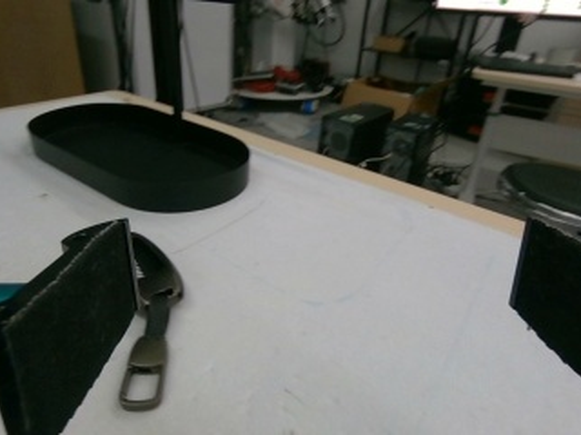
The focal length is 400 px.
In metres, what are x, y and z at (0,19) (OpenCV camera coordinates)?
(-1.176, -0.808, 1.560)

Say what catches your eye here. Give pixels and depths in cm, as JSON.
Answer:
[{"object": "tray", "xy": [137, 154], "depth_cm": 47.0}, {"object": "key fob", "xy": [155, 299], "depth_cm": 24.1}]

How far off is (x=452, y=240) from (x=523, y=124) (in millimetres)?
1582

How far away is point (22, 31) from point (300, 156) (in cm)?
173.4

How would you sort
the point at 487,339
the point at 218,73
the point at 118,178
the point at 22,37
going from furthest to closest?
the point at 218,73 > the point at 22,37 > the point at 118,178 > the point at 487,339

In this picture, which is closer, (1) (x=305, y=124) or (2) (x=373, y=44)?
(1) (x=305, y=124)

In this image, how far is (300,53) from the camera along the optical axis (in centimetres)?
329.1

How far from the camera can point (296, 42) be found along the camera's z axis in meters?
3.190

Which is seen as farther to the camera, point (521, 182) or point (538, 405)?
point (521, 182)

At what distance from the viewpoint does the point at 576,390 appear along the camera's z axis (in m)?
0.224

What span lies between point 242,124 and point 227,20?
0.640 meters

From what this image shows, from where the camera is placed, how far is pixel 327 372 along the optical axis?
0.223m

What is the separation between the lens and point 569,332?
0.261ft

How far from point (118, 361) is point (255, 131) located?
2409mm

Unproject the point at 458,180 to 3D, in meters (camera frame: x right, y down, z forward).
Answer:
(0.845, -0.188, 2.006)

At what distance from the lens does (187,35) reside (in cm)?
228.3

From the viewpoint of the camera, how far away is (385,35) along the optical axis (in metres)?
3.063

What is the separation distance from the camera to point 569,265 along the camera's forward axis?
0.078 meters
